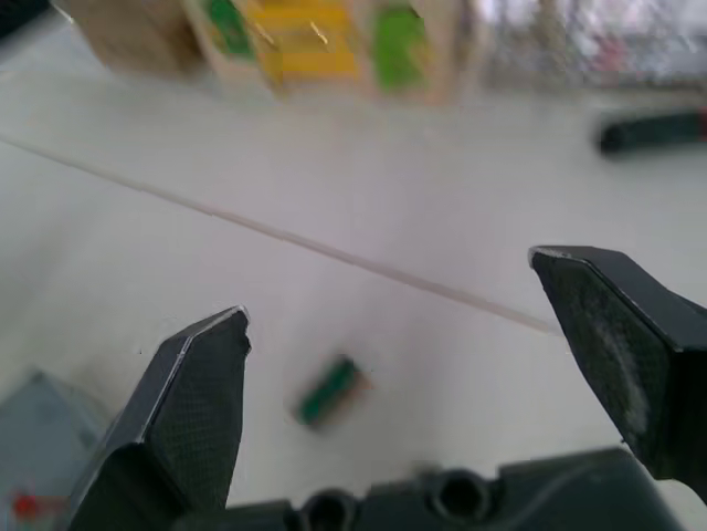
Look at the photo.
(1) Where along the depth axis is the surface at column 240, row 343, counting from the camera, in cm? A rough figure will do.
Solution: 10 centimetres
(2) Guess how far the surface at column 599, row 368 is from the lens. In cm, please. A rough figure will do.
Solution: 8 centimetres
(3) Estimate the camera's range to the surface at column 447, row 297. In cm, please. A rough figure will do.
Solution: 28 centimetres
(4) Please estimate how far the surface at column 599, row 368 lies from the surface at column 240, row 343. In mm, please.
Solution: 76 millimetres
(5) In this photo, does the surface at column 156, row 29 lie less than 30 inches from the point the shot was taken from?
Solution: yes
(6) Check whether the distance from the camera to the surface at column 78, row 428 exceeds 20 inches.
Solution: no
